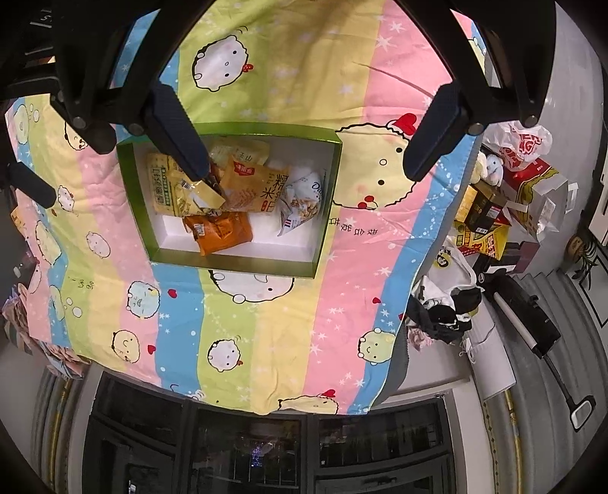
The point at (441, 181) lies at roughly 289 millimeters from the camera.
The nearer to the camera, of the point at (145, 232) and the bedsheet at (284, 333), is the point at (145, 232).
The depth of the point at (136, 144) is 232 millimeters.
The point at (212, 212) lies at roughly 297 millimeters from the camera.
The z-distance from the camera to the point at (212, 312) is 470 millimeters.
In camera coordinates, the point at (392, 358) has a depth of 440 millimeters.
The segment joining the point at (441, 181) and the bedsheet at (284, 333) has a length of 402 millimeters.
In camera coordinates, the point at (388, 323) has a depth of 434 millimeters.
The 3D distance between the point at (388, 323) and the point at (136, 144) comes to 533 millimeters.
